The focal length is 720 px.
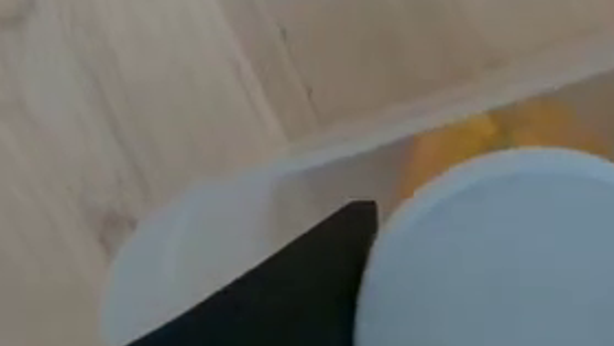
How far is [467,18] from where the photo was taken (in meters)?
0.15

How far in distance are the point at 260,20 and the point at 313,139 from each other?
2.8cm

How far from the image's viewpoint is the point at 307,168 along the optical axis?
0.517ft

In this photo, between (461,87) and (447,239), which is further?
(461,87)

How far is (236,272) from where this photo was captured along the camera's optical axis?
166mm

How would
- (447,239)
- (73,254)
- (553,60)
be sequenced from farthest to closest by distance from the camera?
(73,254), (553,60), (447,239)

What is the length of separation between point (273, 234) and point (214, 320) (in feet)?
0.30

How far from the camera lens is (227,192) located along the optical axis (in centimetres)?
16.3

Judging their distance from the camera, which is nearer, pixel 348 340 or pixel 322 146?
pixel 348 340

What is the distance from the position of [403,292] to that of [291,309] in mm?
16

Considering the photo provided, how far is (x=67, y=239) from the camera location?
168 millimetres

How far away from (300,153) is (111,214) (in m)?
0.04

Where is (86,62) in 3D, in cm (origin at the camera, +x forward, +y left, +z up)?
(15.9, 4.5, 2.3)

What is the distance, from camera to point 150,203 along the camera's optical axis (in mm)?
165

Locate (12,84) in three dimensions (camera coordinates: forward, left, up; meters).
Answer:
(0.162, 0.060, 0.019)

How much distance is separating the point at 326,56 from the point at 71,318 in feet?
0.26

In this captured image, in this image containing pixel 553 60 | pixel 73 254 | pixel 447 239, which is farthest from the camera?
pixel 73 254

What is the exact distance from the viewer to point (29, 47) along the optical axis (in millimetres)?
160

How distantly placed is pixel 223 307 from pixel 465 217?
2.7cm

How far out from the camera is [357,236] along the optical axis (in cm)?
9.4

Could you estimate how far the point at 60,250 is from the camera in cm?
16.9

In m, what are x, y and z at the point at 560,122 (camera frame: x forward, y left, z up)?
(0.149, -0.055, 0.011)

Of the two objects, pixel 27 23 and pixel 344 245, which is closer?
pixel 344 245
